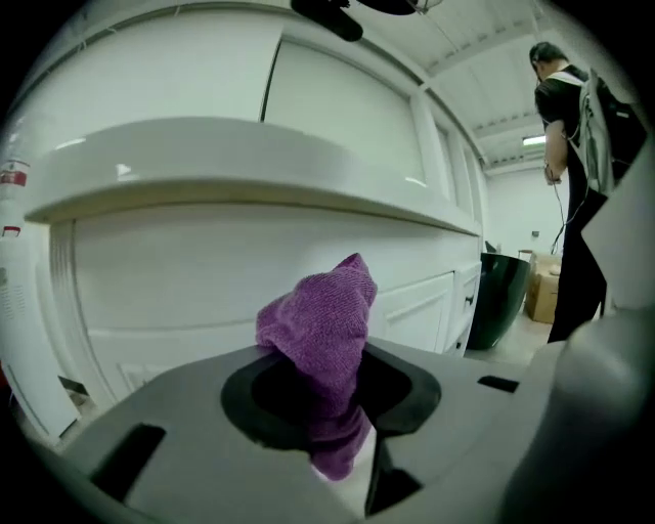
Depth check: is the point at <324, 145> in front of the point at <341, 288> from the camera's point of view?
1) Yes 2) No
=> 2)
What is the depth value of the point at <407, 151>?
1) 3727 mm 2) 663 mm 3) 1178 mm 4) 2096 mm
=> 3)
Distance of the point at <443, 164> from the lens?
1) 264 mm 2) 1252 mm 3) 575 mm
=> 2)
The point at <375, 309> and the point at <380, 344>: which is further from the camera?
1) the point at <380, 344> 2) the point at <375, 309>
=> 2)
What's the distance from my viewpoint to the point at <229, 235>?
1) 757 mm 2) 197 mm 3) 100 mm 4) 386 mm
=> 3)
